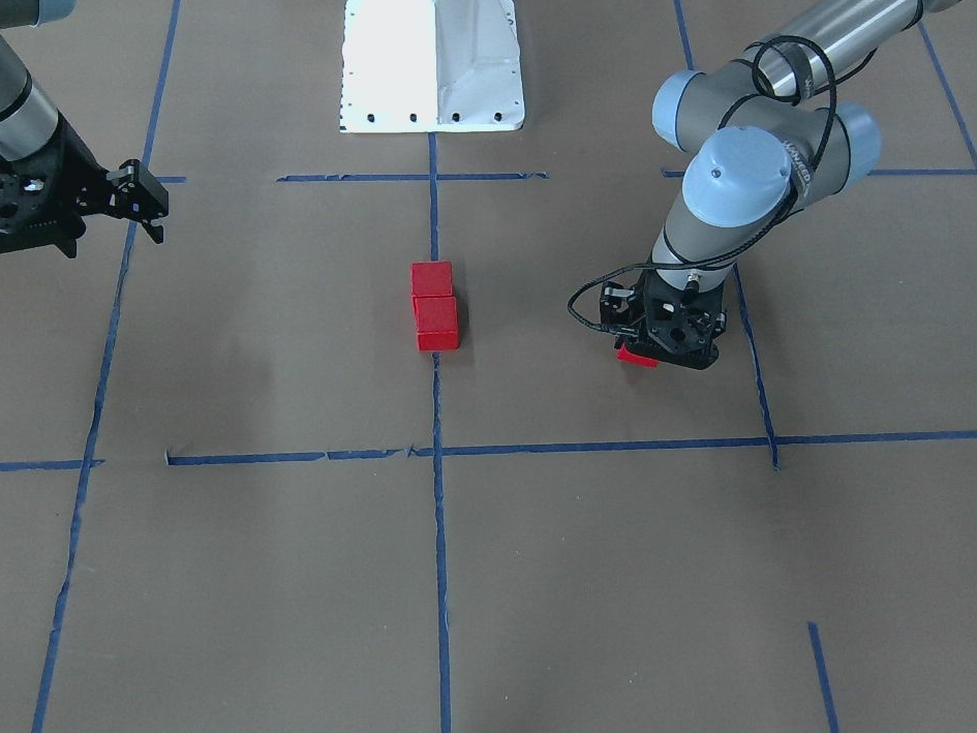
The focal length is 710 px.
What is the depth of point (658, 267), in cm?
68.8
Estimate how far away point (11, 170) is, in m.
0.581
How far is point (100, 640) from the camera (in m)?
0.739
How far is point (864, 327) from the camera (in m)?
0.930
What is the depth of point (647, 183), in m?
1.010
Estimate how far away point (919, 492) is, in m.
0.844
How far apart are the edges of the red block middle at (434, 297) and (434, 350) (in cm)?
6.5
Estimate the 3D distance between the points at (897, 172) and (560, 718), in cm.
88.2
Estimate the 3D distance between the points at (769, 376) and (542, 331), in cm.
29.0
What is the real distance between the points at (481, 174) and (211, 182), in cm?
37.1
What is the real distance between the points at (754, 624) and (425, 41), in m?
0.821
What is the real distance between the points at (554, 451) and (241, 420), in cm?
37.2
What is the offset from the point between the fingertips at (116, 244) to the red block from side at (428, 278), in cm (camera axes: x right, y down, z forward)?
32.0, 2.2, 11.8
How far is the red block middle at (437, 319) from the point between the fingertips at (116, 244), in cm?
35.4
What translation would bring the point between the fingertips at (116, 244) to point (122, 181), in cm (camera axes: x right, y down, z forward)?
4.9, -4.5, -8.3
